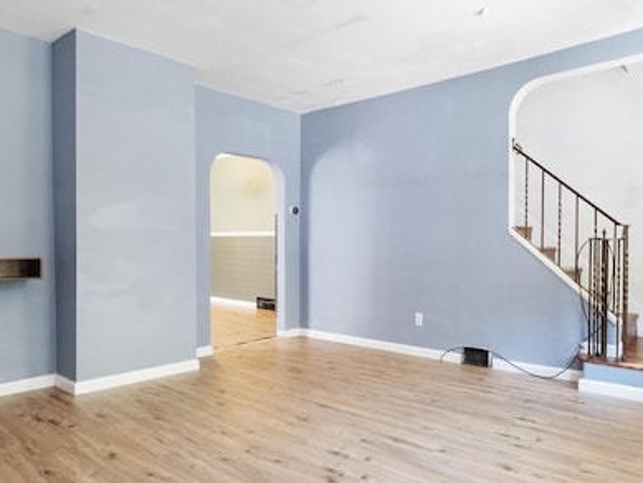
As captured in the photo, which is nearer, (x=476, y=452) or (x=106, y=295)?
(x=476, y=452)

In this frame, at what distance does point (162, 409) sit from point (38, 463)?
0.88 meters

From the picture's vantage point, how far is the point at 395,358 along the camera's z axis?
15.8 feet

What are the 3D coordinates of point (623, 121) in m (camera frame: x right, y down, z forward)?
(3.18, -1.26, 4.72)

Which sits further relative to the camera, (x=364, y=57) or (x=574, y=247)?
(x=574, y=247)

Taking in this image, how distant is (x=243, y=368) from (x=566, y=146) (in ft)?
13.6

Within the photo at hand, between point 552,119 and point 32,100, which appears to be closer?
point 32,100

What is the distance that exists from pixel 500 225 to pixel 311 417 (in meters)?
2.43

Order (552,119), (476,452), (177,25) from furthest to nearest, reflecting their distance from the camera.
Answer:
(552,119) > (177,25) > (476,452)

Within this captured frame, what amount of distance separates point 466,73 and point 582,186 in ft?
6.06

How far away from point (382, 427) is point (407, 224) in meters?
2.48

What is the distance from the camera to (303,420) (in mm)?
3124

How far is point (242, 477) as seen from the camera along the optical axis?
2.39 m

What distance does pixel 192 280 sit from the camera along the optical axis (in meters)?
4.50

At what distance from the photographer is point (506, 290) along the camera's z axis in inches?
167

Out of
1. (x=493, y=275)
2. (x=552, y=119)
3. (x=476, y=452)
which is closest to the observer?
(x=476, y=452)

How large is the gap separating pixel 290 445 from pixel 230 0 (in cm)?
285

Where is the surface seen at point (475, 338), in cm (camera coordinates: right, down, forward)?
(149, 92, 445)

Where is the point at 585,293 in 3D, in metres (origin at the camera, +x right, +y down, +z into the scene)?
(2.22, 0.44, 3.81)

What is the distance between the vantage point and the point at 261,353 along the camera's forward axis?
5.06m

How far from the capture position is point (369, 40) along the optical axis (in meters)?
3.81

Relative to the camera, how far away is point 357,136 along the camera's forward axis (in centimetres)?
546

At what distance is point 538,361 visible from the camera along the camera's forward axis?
4.02m
